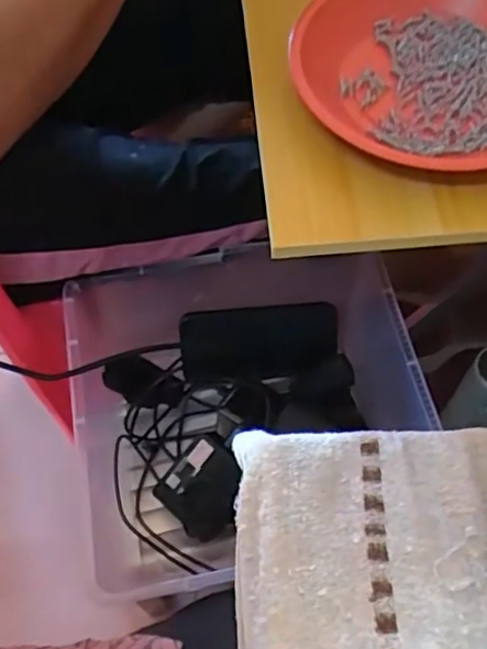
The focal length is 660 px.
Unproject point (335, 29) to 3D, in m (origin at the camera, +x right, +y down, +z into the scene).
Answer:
(0.068, -0.213, 0.490)

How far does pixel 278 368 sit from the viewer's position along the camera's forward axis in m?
0.70

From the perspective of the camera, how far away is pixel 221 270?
0.65 m

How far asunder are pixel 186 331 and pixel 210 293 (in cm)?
4.9

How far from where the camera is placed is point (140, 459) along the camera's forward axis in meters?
0.68

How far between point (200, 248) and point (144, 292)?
0.230ft

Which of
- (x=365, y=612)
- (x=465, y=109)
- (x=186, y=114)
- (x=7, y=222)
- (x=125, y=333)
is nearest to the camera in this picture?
(x=365, y=612)

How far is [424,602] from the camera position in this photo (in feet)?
1.07

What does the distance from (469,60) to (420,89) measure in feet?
0.15

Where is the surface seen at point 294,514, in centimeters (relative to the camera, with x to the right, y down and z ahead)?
(2.8, 10.4, 35.0)

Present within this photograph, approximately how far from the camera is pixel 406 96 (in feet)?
1.52

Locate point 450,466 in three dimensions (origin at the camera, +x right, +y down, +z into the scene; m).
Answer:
(0.117, 0.081, 0.363)

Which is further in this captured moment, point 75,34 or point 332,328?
point 332,328

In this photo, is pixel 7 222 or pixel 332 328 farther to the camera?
pixel 332 328

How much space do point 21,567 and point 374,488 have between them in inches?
25.35

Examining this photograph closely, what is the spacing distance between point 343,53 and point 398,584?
0.37 metres

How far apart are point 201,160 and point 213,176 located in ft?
0.06

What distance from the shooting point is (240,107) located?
783 millimetres

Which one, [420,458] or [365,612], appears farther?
[420,458]

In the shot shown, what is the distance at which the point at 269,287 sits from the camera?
0.68m

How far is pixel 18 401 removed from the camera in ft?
3.18

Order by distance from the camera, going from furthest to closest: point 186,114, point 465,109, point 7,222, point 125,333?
point 186,114 > point 125,333 > point 7,222 > point 465,109

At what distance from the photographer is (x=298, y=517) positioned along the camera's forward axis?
0.35 meters
